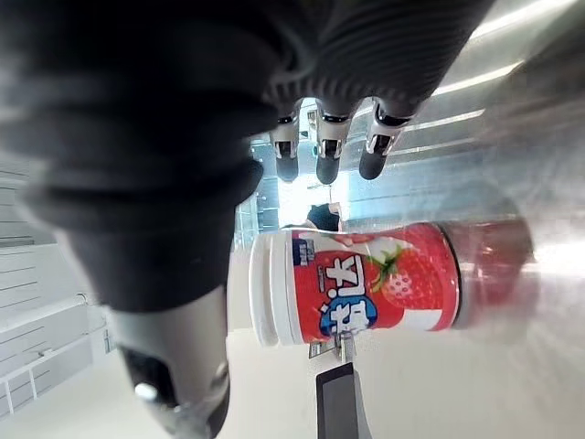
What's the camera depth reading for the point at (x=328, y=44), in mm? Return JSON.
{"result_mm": 63}
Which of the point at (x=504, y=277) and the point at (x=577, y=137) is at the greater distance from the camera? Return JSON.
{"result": "point at (x=504, y=277)"}
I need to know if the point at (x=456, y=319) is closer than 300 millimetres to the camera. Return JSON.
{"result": true}
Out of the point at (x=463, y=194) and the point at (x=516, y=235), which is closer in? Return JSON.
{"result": "point at (x=516, y=235)"}
